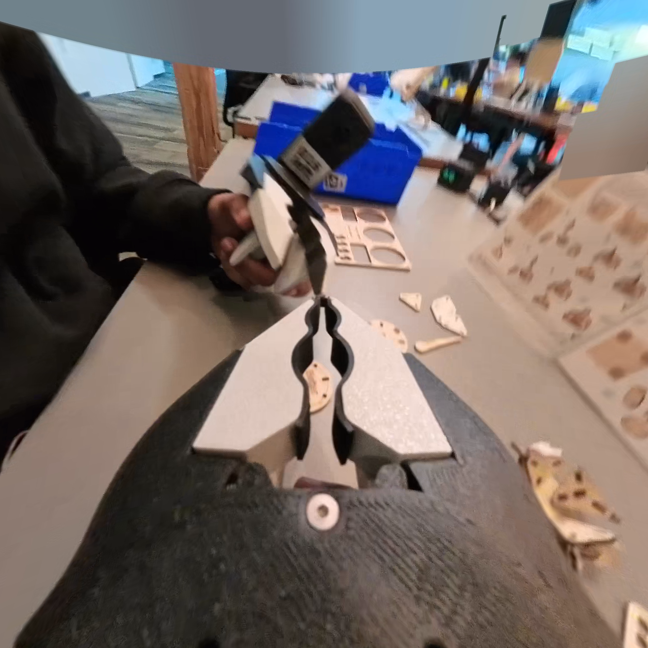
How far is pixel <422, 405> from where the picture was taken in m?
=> 0.075
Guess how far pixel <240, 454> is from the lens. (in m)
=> 0.063
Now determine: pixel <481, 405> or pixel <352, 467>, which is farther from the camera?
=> pixel <481, 405>
